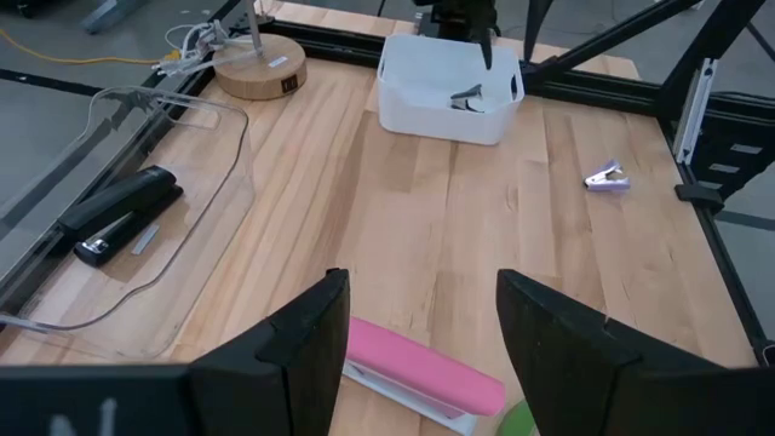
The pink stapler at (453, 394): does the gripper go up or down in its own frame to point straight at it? down
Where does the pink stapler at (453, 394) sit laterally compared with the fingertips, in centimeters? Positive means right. 3.5
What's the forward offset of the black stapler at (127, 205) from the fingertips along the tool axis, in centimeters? 28.8
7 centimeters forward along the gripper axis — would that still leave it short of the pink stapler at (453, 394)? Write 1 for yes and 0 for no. 1
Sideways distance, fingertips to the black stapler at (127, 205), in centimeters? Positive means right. -28.5
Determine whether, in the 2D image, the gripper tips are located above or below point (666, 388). above
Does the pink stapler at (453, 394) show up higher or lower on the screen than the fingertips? lower
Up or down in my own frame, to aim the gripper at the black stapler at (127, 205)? down
